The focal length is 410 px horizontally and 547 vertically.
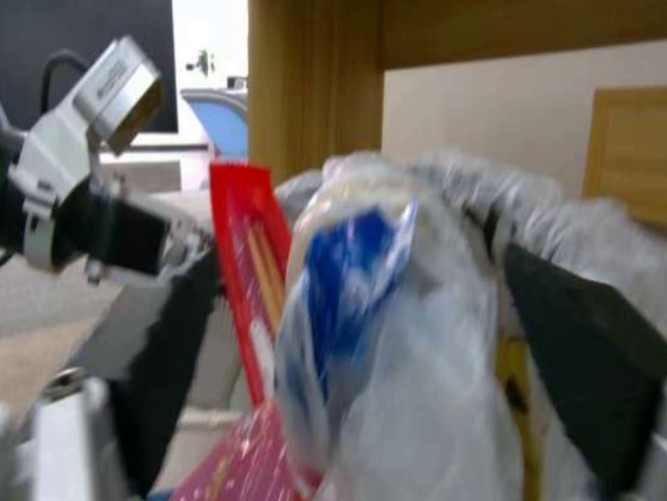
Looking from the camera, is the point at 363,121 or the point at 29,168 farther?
the point at 363,121

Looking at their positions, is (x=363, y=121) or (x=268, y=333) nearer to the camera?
(x=268, y=333)

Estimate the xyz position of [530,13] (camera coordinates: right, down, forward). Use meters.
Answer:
(0.364, -0.328, 0.764)

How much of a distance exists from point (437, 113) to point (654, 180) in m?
0.969

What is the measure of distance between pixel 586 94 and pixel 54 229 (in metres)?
1.104

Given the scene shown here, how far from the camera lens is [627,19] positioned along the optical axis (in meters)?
0.658

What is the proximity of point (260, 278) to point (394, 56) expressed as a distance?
37.02 inches

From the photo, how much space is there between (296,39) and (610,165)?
67.6cm

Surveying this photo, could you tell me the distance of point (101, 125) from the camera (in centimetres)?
21.6

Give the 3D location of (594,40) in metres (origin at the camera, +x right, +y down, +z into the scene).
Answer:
(0.441, -0.266, 0.699)

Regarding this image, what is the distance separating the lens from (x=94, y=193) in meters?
0.209

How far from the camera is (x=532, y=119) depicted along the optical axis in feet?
3.569

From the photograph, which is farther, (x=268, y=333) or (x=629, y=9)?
(x=629, y=9)

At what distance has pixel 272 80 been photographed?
89.4 centimetres

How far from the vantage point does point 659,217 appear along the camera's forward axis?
38.4 cm

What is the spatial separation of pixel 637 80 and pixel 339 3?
0.663m

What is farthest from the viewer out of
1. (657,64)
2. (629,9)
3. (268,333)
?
(657,64)

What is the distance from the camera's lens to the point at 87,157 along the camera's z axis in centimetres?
21.0

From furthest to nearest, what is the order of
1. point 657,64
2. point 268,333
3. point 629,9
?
point 657,64 > point 629,9 > point 268,333

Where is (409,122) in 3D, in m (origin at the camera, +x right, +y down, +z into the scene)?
(0.257, -0.326, 1.404)

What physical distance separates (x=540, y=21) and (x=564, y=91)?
33.3cm

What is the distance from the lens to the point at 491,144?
46.47 inches

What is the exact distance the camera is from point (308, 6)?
90.8 cm
